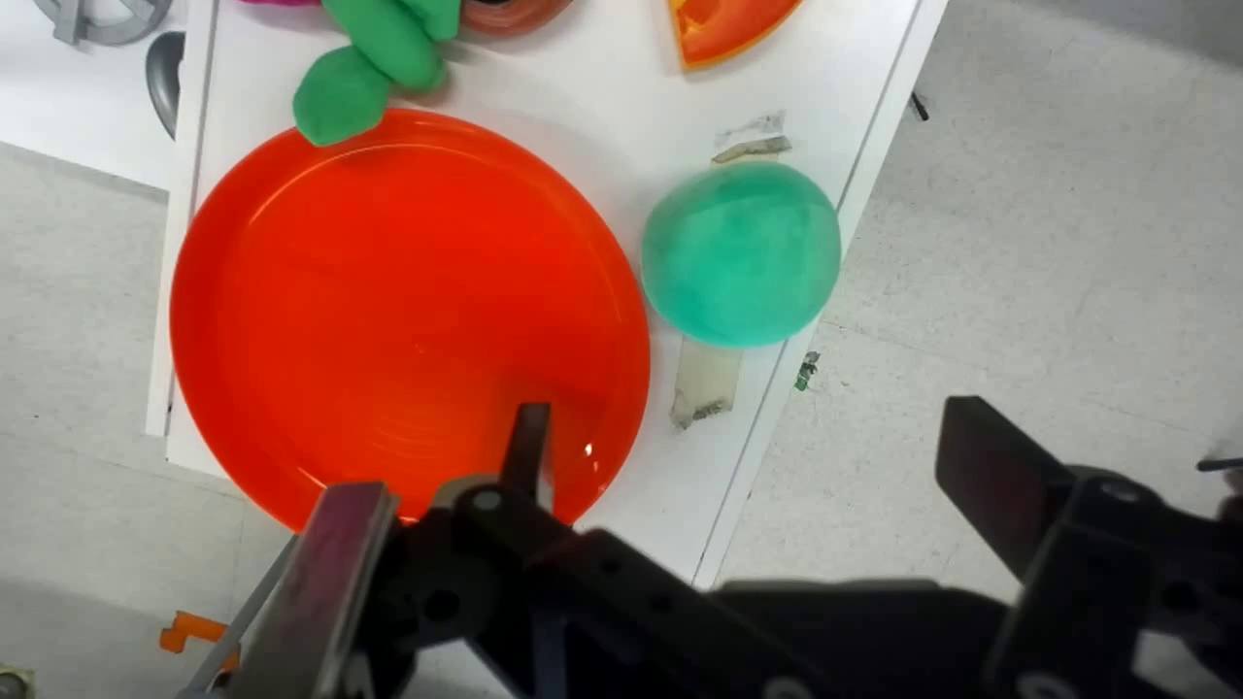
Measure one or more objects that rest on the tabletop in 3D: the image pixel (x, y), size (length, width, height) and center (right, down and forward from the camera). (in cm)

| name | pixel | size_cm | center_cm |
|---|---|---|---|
| green ball | [342, 96] | [2.9, 2.7, 3.5] | [-9.5, -8.9, 25.0] |

